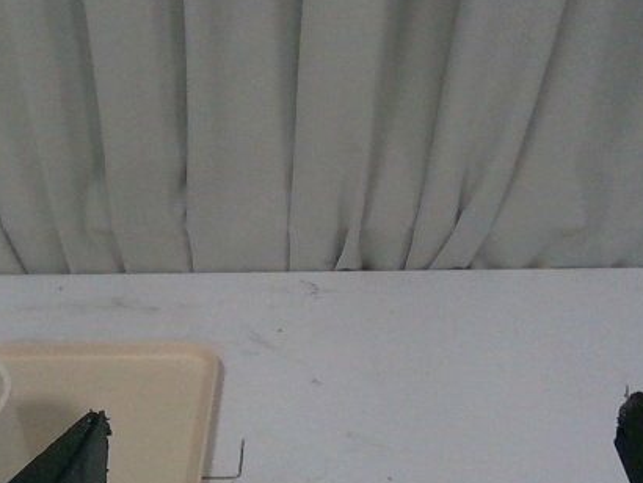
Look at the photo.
Question: Pixel x=410, y=229 is how far from the camera in millimeters?
Answer: 638 millimetres.

Question: In this picture, how far from the camera is pixel x=46, y=148 in millimeters?
Answer: 551 millimetres.

Question: Which is closest to the camera between pixel x=151, y=104 and pixel x=11, y=449?
Answer: Pixel x=11, y=449.

Question: What depth does the camera see pixel x=430, y=72 at in millimeters?
Answer: 554 millimetres.

Question: For this image, is pixel x=546, y=132 less than 920 millimetres away from the camera?
Answer: Yes.

Question: For this image, determine the depth of pixel x=105, y=149. Measure in millimeters.
Answer: 559 millimetres.

